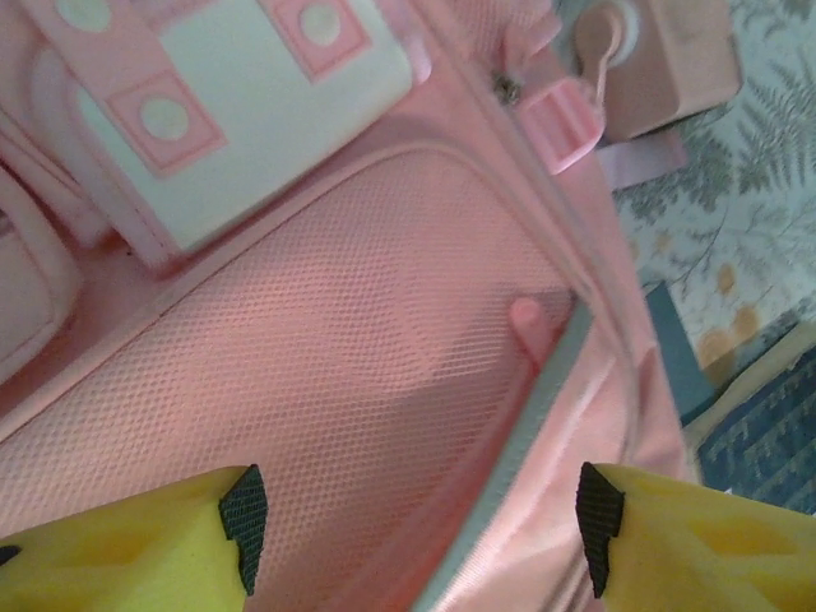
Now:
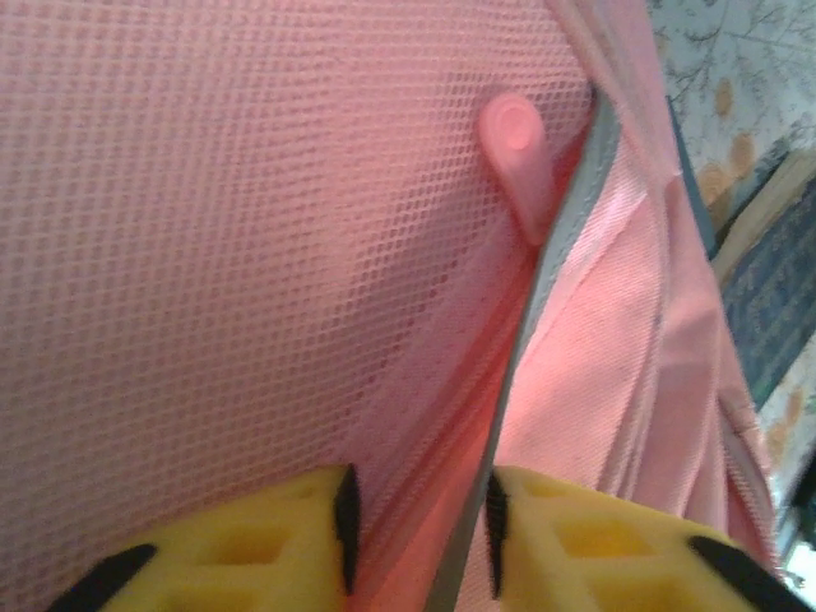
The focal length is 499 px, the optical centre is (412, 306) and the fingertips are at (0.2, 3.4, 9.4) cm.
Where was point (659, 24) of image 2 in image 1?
[663, 227]
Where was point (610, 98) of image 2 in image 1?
[584, 301]
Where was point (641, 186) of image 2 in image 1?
[610, 355]
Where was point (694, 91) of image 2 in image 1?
[696, 274]
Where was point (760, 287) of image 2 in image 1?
[758, 438]
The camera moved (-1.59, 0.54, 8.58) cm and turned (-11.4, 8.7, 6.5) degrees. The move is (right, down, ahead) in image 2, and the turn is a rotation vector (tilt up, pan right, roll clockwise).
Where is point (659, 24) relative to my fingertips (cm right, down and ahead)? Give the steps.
Same point in image 1: (663, 227)
Lens distortion: small
Corrected for the turn = (663, 227) rotated by (11.4, -8.7, -6.5) degrees = (569, 105)
Shift in x = 569 − 659 = -90 px
Pixels from centre = 569 − 412 = 157 px
Depth = (focal length × move right − pixels from centre × move ahead) / shift = (499 × (-1.59) − 157 × 8.58) / (-90) = (-793.41 − 1347.06) / (-90) = -2140.47 / (-90) = 23.8 cm
Right of the camera ≈ 12.0 cm
Down from the camera ≈ -13.7 cm
Offset = (right, down, depth) − fingertips = (12.0, -13.7, 23.8) − (0.2, 3.4, 9.4) = (11.8, -17.1, 14.4) cm
Between the fingers? no
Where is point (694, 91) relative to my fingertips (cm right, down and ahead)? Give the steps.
Same point in image 1: (696, 274)
Lens distortion: small
Corrected for the turn = (696, 274) rotated by (11.4, -8.7, -6.5) degrees = (601, 150)
Shift in x = 601 − 694 = -93 px
Pixels from centre = 601 − 412 = 189 px
Depth = (focal length × move right − pixels from centre × move ahead) / shift = (499 × (-1.59) − 189 × 8.58) / (-93) = (-793.41 − 1621.62) / (-93) = -2415.03 / (-93) = 26.0 cm
Right of the camera ≈ 15.0 cm
Down from the camera ≈ -11.4 cm
Offset = (right, down, depth) − fingertips = (15.0, -11.4, 26.0) − (0.2, 3.4, 9.4) = (14.8, -14.8, 16.6) cm
Between the fingers? no
